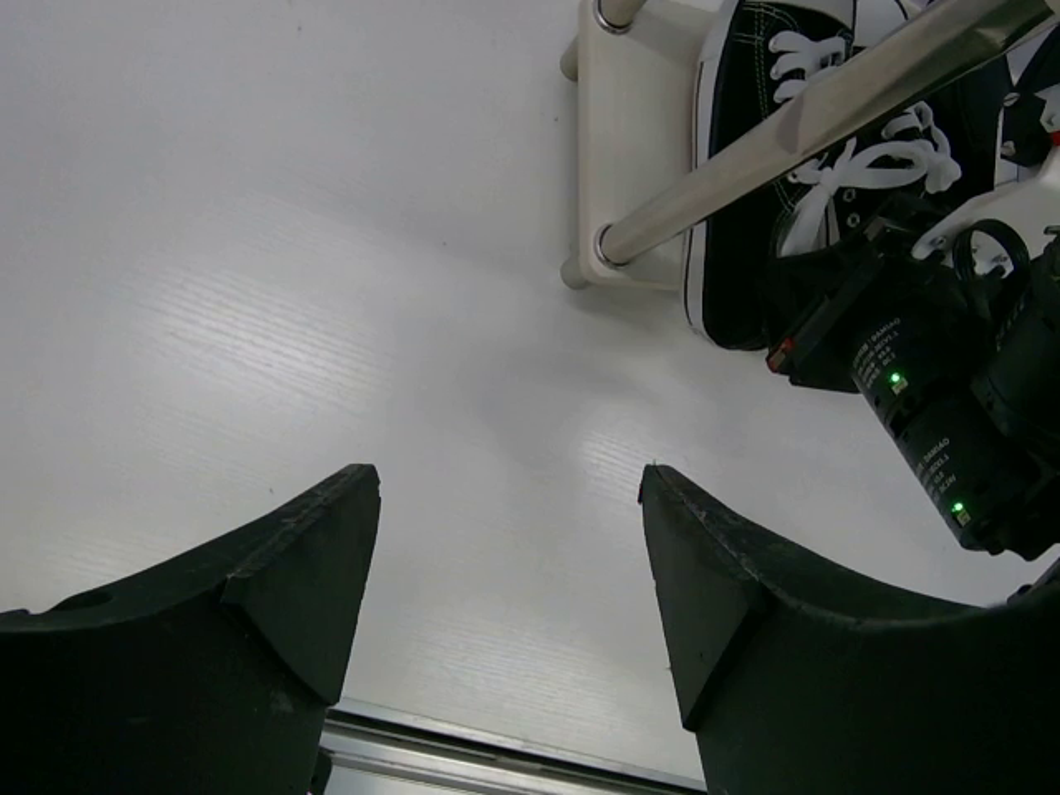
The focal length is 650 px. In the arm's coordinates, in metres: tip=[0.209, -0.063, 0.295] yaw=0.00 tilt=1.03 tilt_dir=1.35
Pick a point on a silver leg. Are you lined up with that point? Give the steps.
Silver leg: pixel (958, 33)
Going straight down, the gripper lands at: (374, 476)
Offset right in the image ≈ 0.127 m
Offset up in the image ≈ 0.124 m
Image right, in the arm's axes = (cos(yaw), sin(yaw)) = (cos(0.00), sin(0.00)) = (1.000, 0.000)
Image up, in the arm's axes = (-sin(yaw), cos(yaw)) = (0.000, 1.000)
Move = offset right · image right + offset up · image up = 0.127 · (1.000, 0.000) + 0.124 · (0.000, 1.000) = (0.127, 0.124) m
Target = tip + move = (0.209, -0.063) + (0.127, 0.124) = (0.336, 0.061) m
Length of the move = √(0.127² + 0.124²) = 0.177 m
Lined up (within 0.02 m)? 0.177 ≥ 0.02, so no
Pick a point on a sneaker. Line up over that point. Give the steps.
Sneaker: pixel (764, 53)
Going straight down, the gripper lands at: (374, 476)
Offset right in the image ≈ 0.212 m
Offset up in the image ≈ 0.254 m
Image right, in the arm's axes = (cos(yaw), sin(yaw)) = (cos(0.00), sin(0.00)) = (1.000, 0.000)
Image up, in the arm's axes = (-sin(yaw), cos(yaw)) = (0.000, 1.000)
Move = offset right · image right + offset up · image up = 0.212 · (1.000, 0.000) + 0.254 · (0.000, 1.000) = (0.212, 0.254) m
Target = tip + move = (0.209, -0.063) + (0.212, 0.254) = (0.421, 0.191) m
Length of the move = √(0.212² + 0.254²) = 0.331 m
Lined up before moving (within 0.02 m)? 0.331 ≥ 0.02, so no
